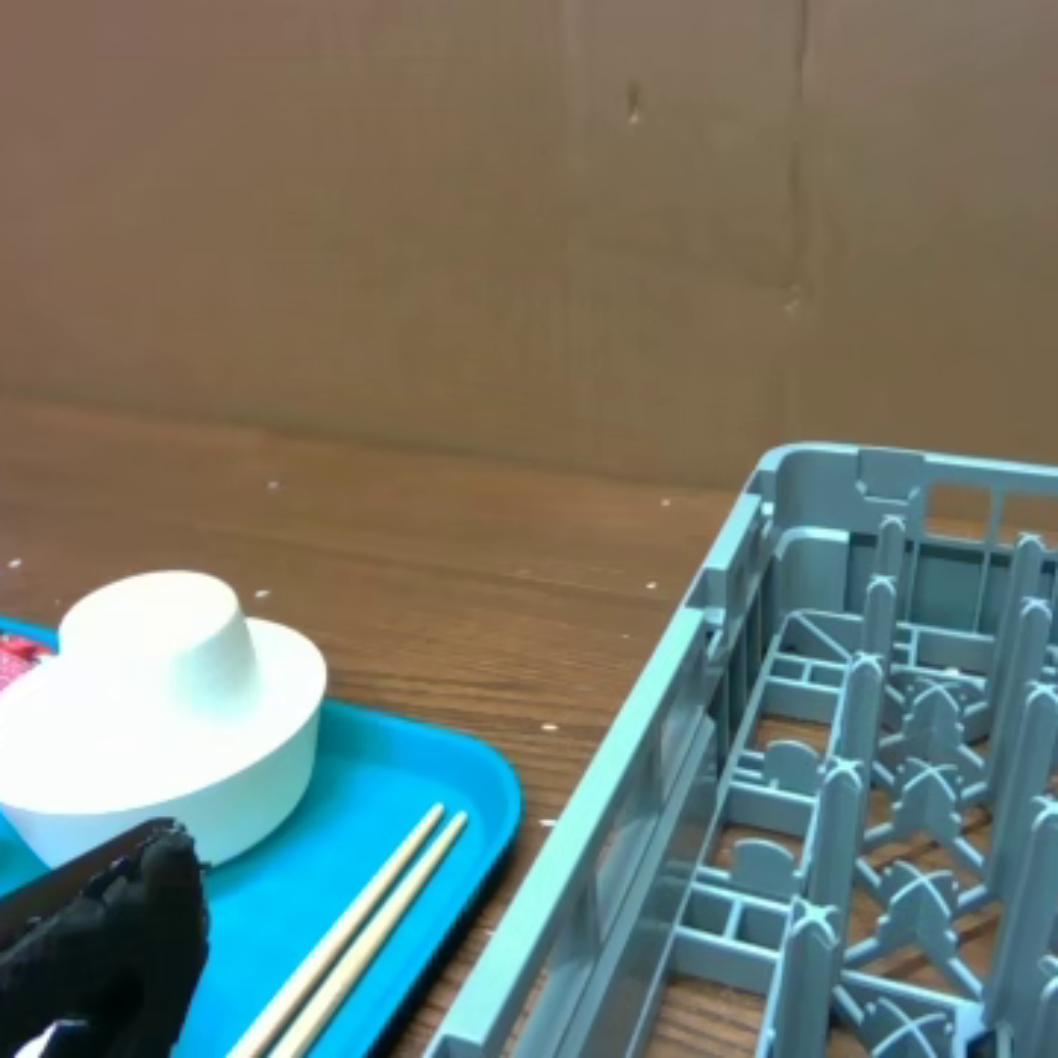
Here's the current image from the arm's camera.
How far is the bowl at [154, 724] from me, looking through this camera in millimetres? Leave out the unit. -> 321
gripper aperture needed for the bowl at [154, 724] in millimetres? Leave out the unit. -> 95
